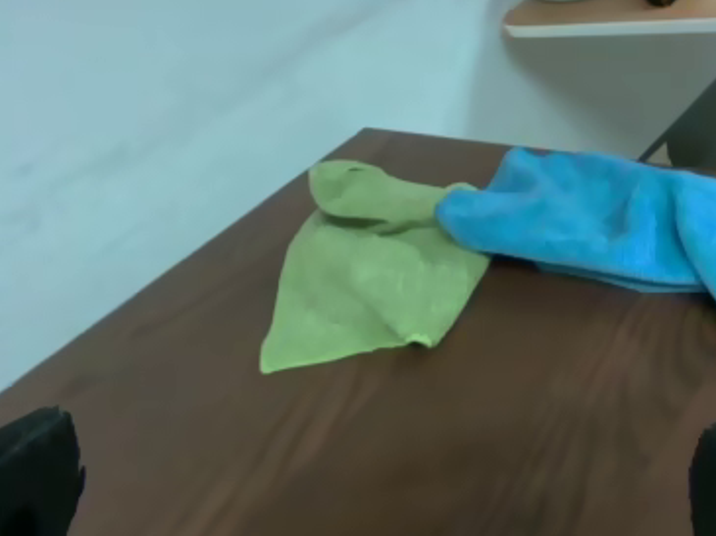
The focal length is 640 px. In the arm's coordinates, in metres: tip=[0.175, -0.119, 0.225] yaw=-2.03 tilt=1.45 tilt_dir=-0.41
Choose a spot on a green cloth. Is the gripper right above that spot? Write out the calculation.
Green cloth: at (359, 268)
Where the gripper would land: below the image
Gap right in the image ≈ -0.107 m
Gap up in the image ≈ 0.380 m
Image right, in the arm's axes = (cos(yaw), sin(yaw)) = (cos(-2.03), sin(-2.03)) = (-0.443, -0.896)
Image up, in the arm's axes = (-sin(yaw), cos(yaw)) = (0.896, -0.443)
Move = gap right × image right + gap up × image up = -0.107 × (-0.443, -0.896) + 0.380 × (0.896, -0.443) = (0.388, -0.072) m
New position = tip + move = (0.175, -0.119) + (0.388, -0.072) = (0.563, -0.191) m
Distance to move = √(0.388² + (-0.072)²) = 0.395 m
Lined up (within 0.02 m)? 0.395 ≥ 0.02, so no
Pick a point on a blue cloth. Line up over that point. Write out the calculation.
Blue cloth: at (654, 228)
Where the gripper would land: below the image
Gap right in the image ≈ 0.113 m
Gap up in the image ≈ 0.306 m
Image right, in the arm's axes = (cos(yaw), sin(yaw)) = (cos(-2.03), sin(-2.03)) = (-0.443, -0.896)
Image up, in the arm's axes = (-sin(yaw), cos(yaw)) = (0.896, -0.443)
Move = gap right × image right + gap up × image up = 0.113 × (-0.443, -0.896) + 0.306 × (0.896, -0.443) = (0.224, -0.237) m
New position = tip + move = (0.175, -0.119) + (0.224, -0.237) = (0.399, -0.356) m
Distance to move = √(0.224² + (-0.237)²) = 0.326 m
Already lined up (within 0.02 m)? 0.326 ≥ 0.02, so no
